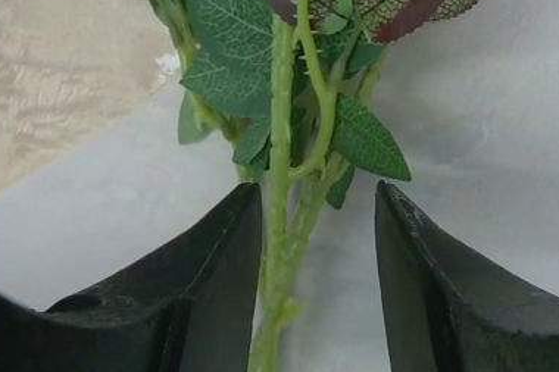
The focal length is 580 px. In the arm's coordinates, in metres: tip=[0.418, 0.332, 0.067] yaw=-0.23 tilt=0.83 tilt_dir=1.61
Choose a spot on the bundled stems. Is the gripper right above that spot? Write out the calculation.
Bundled stems: at (281, 133)
Where the gripper would land: (342, 179)
Gap right in the image ~ -0.016 m
Gap up in the image ~ 0.015 m
Image right, in the arm's axes = (cos(yaw), sin(yaw)) = (cos(-0.23), sin(-0.23)) = (0.974, -0.228)
Image up, in the arm's axes = (-sin(yaw), cos(yaw)) = (0.228, 0.974)
Move = gap right * image right + gap up * image up = -0.016 * (0.974, -0.228) + 0.015 * (0.228, 0.974) = (-0.012, 0.018) m
Target = tip + move = (0.418, 0.332) + (-0.012, 0.018) = (0.406, 0.350) m
Distance to move = sqrt((-0.012)**2 + 0.018**2) = 0.022 m
Lined up (within 0.02 m)? 0.022 >= 0.02, so no
